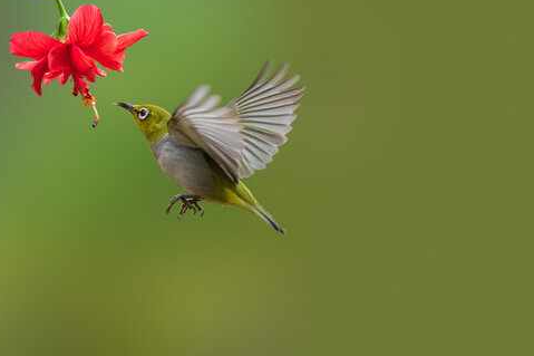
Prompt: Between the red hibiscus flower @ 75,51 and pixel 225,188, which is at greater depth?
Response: pixel 225,188

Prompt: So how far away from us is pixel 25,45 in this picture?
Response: ~51.8 cm

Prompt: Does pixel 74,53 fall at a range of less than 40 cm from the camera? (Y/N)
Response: N

